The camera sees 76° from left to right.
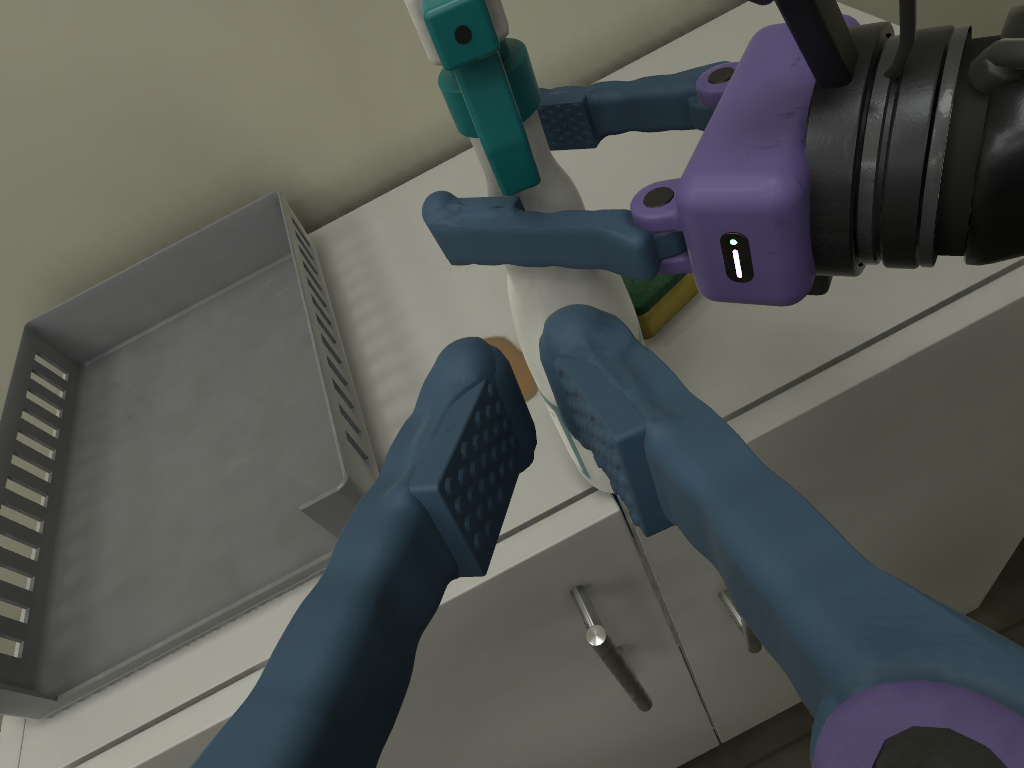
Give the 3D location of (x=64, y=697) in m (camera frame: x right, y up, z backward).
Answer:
(-0.265, -0.185, -0.385)

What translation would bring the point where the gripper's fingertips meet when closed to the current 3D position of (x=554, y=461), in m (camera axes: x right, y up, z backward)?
(0.020, -0.047, -0.254)

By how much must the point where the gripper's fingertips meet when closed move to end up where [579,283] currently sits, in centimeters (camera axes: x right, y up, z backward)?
(2.2, 4.0, -13.1)

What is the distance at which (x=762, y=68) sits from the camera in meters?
0.197

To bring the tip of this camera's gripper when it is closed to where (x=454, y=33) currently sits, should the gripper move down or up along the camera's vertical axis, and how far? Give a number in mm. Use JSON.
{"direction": "up", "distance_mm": 87}

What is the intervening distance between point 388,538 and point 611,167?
50.6 cm

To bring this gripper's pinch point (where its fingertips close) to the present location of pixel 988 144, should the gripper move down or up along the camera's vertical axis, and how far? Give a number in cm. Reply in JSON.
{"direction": "up", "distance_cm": 5.4}

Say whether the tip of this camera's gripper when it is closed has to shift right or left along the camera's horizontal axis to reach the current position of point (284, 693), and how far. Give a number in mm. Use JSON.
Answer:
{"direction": "left", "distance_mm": 32}

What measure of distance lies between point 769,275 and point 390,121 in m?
0.510

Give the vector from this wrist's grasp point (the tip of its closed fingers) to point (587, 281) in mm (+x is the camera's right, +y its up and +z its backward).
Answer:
(26, 41, -132)

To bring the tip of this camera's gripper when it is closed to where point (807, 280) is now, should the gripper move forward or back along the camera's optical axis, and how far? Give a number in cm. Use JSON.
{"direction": "forward", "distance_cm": 5.3}

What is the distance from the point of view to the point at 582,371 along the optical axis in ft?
0.367

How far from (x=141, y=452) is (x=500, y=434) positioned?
0.488 meters

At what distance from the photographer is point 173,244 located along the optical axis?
57.4cm

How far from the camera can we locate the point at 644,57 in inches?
25.11

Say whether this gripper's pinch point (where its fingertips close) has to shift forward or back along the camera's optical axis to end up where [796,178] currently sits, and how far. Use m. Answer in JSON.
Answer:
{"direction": "forward", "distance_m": 0.030}

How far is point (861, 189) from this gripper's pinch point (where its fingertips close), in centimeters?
10.4

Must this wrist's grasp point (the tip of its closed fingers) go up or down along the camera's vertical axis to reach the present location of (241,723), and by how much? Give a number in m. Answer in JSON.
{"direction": "down", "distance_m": 0.041}

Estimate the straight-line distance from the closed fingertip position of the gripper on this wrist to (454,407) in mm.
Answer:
25

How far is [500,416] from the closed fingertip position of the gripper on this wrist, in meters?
0.015
